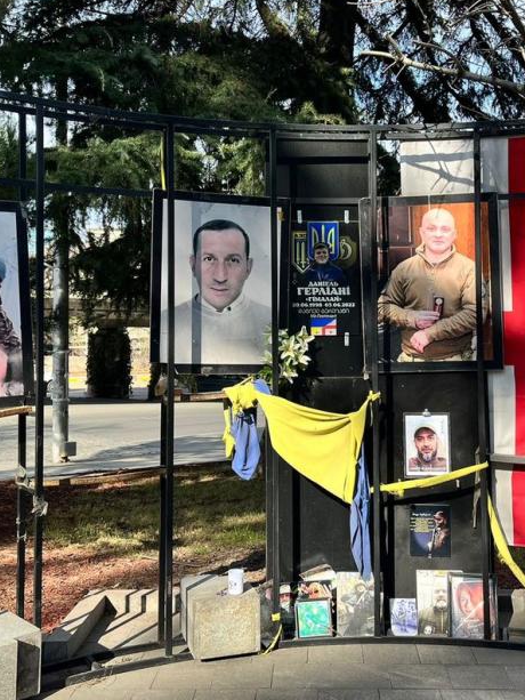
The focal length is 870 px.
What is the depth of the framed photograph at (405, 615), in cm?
749.2
